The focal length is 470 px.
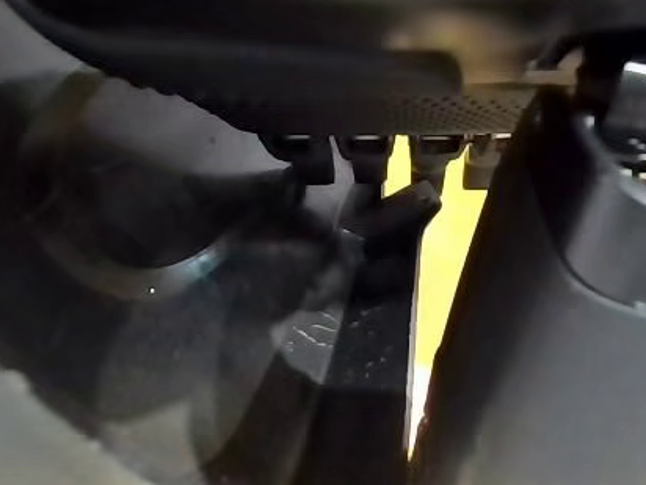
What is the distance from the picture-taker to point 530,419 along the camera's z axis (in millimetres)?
59

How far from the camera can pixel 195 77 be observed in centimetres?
6.5

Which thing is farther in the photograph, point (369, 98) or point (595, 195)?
point (369, 98)

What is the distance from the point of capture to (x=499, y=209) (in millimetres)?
59

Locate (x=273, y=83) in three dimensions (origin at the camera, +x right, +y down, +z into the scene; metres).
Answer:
(-0.006, -0.022, 0.066)

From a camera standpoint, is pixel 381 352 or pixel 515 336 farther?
pixel 381 352

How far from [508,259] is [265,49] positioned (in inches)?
1.53

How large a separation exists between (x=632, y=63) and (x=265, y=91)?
0.154 feet

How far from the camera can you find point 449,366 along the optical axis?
6.9cm

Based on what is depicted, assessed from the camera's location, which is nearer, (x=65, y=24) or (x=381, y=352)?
(x=65, y=24)

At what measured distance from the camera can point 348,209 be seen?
0.14 meters

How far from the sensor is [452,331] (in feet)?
0.23

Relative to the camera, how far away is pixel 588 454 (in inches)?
2.29

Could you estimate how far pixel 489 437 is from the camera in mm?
63

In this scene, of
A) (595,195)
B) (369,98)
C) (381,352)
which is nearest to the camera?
(595,195)

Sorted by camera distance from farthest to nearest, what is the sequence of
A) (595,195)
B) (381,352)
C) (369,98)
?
(381,352), (369,98), (595,195)

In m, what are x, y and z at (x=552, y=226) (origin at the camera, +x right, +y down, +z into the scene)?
(0.026, -0.002, 0.050)

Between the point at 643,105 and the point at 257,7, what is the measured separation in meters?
0.04

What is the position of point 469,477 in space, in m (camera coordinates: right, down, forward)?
(0.021, 0.034, 0.068)

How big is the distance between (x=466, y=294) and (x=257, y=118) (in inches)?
1.91

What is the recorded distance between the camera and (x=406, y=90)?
0.211 ft

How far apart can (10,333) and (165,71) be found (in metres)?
0.06

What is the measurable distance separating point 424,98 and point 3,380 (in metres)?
0.06
